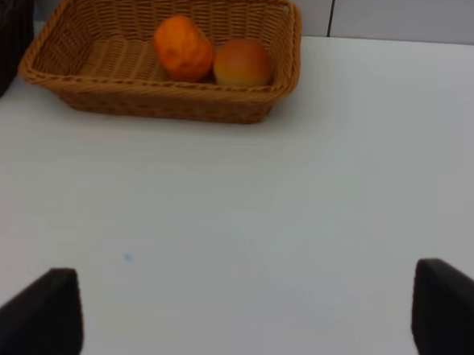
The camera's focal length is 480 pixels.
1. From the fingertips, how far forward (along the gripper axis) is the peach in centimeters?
39.5
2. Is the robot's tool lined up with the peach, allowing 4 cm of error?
Yes.
